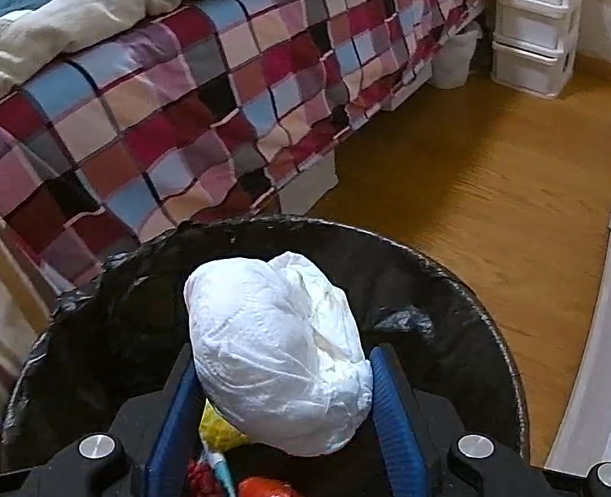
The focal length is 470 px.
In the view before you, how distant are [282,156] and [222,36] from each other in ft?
0.803

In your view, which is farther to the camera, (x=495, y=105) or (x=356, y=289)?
(x=495, y=105)

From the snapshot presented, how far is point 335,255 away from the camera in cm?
29.7

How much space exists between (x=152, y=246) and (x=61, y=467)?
23.8 centimetres

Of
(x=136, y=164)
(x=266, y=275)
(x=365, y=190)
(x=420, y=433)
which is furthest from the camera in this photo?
(x=365, y=190)

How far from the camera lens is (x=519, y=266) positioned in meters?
0.987

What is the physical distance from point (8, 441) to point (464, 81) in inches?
66.27

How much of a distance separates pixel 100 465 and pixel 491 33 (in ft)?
5.902

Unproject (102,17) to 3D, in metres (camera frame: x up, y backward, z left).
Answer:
(0.269, -0.469, 0.235)

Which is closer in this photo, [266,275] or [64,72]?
[266,275]

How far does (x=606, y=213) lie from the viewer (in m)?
1.064

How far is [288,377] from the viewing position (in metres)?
0.101

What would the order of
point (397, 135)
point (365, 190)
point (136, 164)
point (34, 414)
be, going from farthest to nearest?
1. point (397, 135)
2. point (365, 190)
3. point (136, 164)
4. point (34, 414)

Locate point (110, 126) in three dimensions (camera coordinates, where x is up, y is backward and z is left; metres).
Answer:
(0.143, -0.510, 0.228)

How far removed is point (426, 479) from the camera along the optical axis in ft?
0.237

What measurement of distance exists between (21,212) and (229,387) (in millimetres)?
458

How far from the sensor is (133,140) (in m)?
0.543

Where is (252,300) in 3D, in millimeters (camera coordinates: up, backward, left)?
(-12, -107, 12)

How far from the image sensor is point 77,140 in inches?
18.96

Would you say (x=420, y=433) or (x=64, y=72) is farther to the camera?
(x=64, y=72)

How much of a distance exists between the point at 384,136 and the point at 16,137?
112.3cm

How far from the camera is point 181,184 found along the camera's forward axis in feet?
2.065

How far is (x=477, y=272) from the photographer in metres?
0.994
